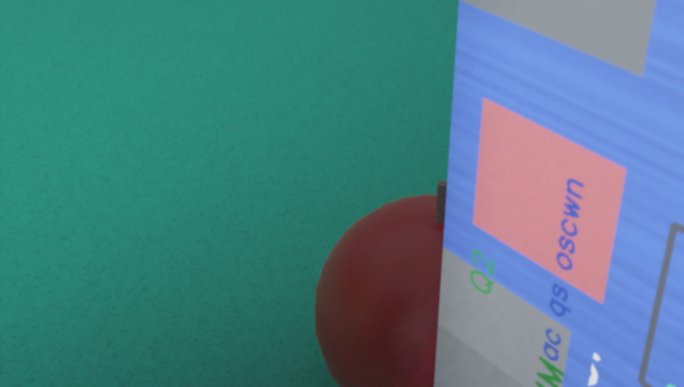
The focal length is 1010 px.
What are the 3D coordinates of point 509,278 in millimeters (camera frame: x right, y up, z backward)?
(25, -13, -154)

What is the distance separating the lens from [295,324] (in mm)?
290

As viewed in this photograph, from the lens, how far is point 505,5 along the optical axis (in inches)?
5.32

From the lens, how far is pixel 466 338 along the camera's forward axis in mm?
168

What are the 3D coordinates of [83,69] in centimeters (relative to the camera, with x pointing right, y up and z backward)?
(-11.0, 5.3, -43.1)

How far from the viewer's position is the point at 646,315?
5.28 inches

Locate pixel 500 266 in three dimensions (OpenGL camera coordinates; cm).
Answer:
(2.4, -1.1, -15.5)

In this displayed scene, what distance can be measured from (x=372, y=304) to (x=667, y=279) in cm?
10.5

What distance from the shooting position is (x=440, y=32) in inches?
18.21

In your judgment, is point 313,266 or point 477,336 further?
point 313,266

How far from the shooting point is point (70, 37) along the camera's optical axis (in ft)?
1.505

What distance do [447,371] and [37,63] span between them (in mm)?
312

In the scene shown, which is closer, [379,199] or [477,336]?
[477,336]

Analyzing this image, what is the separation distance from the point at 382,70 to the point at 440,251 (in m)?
0.211

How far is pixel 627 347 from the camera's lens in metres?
0.139

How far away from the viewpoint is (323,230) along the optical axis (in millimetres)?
330

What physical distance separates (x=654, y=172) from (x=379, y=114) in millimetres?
275

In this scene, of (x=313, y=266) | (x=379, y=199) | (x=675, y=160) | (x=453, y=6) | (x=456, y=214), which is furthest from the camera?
(x=453, y=6)

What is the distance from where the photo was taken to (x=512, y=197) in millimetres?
147

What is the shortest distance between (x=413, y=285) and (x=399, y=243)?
0.038 feet

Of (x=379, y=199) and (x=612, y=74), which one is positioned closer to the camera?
(x=612, y=74)

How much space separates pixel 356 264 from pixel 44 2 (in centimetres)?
31.8

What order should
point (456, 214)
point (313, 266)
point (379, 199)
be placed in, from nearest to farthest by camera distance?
point (456, 214)
point (313, 266)
point (379, 199)
